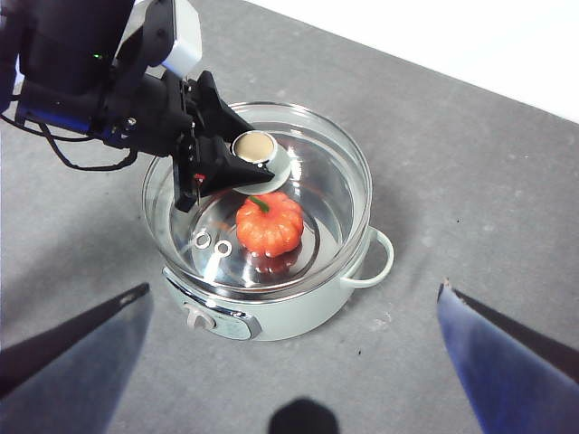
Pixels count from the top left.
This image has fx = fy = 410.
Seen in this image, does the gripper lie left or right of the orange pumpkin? right
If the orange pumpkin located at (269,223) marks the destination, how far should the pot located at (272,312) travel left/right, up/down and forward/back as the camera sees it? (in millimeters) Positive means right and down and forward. -8, -85, 64
